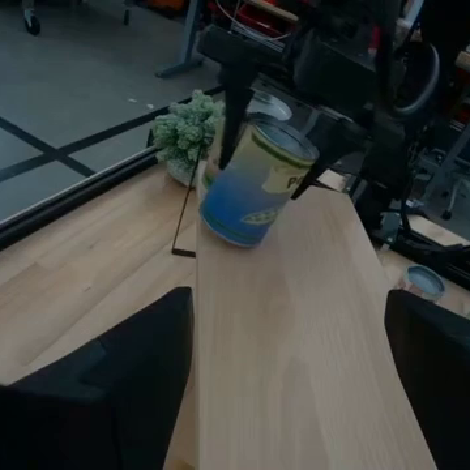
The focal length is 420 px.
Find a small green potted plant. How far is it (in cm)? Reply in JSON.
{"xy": [186, 128], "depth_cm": 62.6}
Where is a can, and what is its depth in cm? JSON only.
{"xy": [273, 158], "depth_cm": 34.0}
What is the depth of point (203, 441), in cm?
24.5
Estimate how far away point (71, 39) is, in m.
3.546
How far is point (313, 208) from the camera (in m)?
0.498
